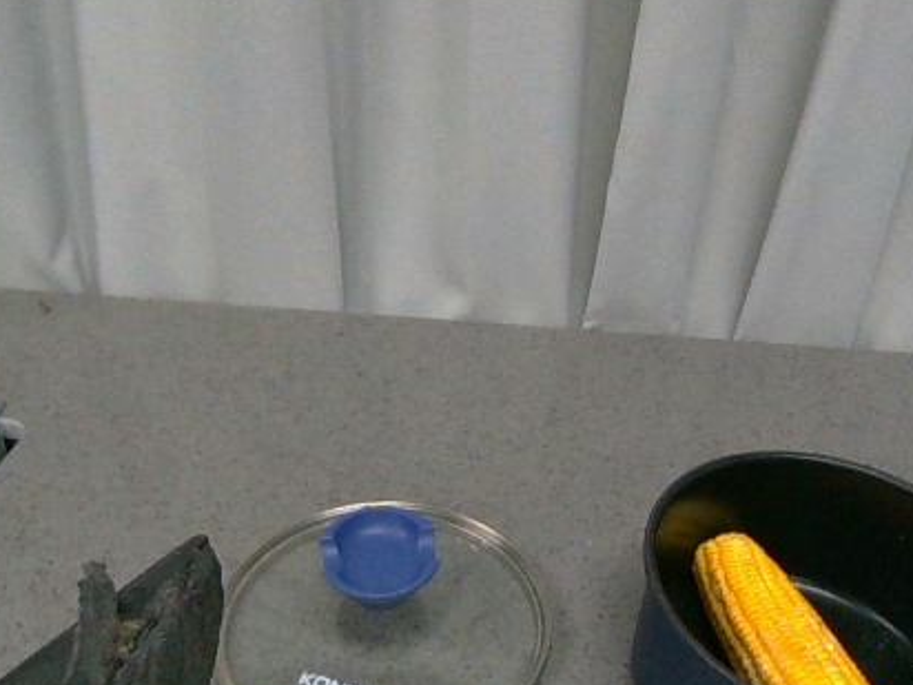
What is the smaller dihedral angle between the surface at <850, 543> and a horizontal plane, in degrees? 89
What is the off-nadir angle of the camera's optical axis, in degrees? 60
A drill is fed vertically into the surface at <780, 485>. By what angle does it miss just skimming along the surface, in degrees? 3
